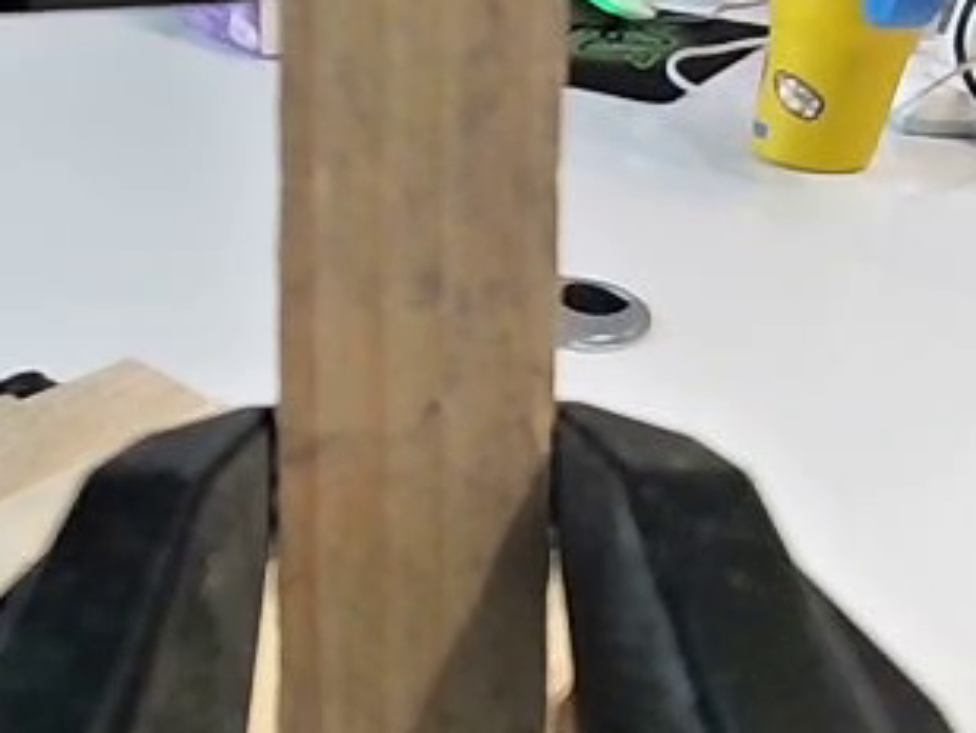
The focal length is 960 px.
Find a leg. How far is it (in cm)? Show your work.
Location: (424, 194)
Endpoints: (283, 338), (552, 340)
Size in the image = √((552 − 283)² + (340 − 338)²) = 269 px
Actual size ≈ 2.5 cm
Distance from the camera = focal length × actual size / size in the image = 960 × 2.5 / 269 = 8.9 cm
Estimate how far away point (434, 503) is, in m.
0.09
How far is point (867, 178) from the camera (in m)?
0.52
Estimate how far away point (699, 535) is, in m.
0.07
